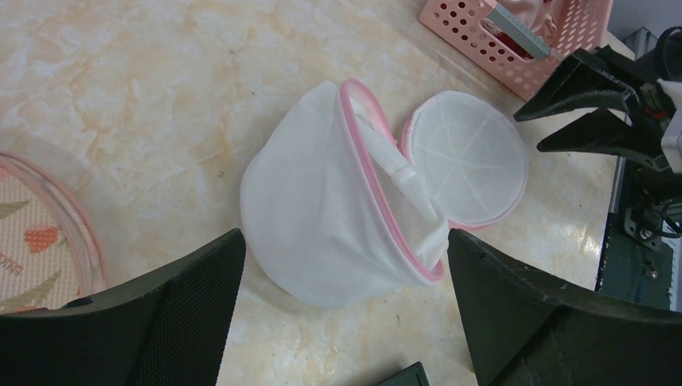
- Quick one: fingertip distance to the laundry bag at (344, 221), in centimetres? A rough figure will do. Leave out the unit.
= 6
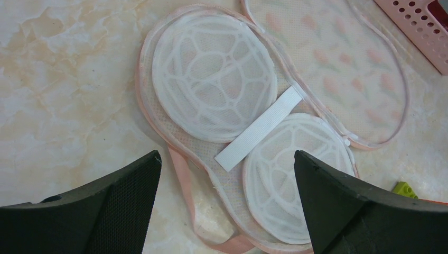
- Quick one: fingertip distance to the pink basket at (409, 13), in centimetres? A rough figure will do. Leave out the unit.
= 41
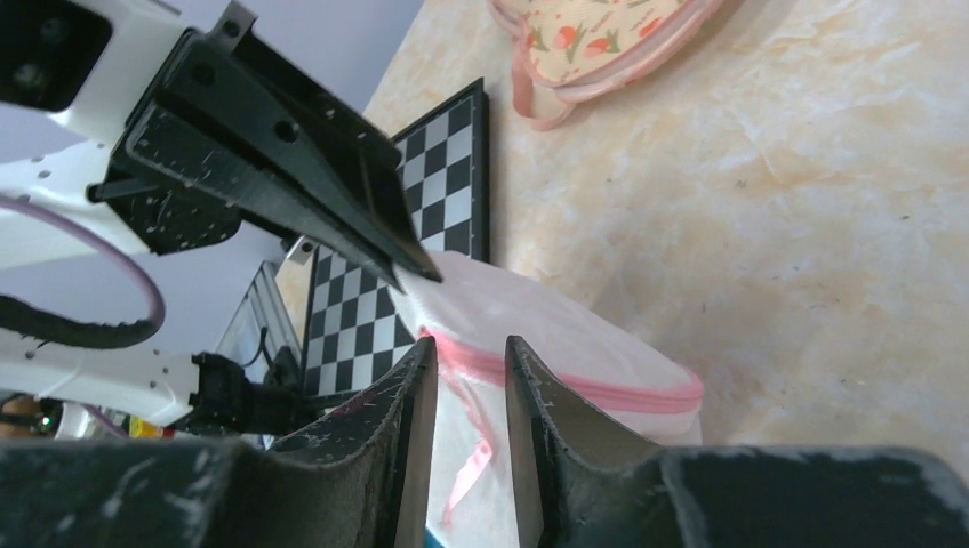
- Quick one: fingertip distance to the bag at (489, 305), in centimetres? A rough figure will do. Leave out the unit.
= 5
